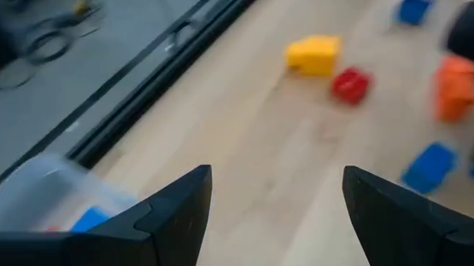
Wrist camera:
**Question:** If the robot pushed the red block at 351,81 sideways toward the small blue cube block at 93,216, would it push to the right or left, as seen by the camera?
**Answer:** left

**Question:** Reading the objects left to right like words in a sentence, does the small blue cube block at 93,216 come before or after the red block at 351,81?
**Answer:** before

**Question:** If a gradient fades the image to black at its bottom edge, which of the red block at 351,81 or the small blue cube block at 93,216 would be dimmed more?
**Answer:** the small blue cube block

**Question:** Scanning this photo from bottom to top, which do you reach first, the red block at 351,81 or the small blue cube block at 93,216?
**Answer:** the small blue cube block

